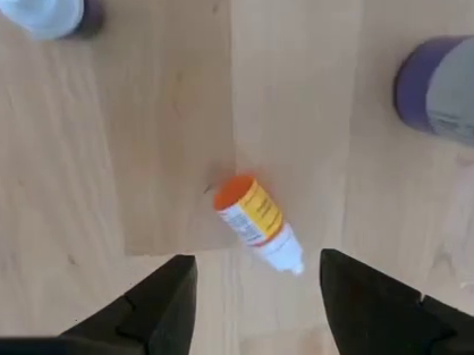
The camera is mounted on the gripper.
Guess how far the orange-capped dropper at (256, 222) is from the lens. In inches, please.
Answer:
5.3 inches.
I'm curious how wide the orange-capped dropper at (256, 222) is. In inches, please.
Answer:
0.7 inches.
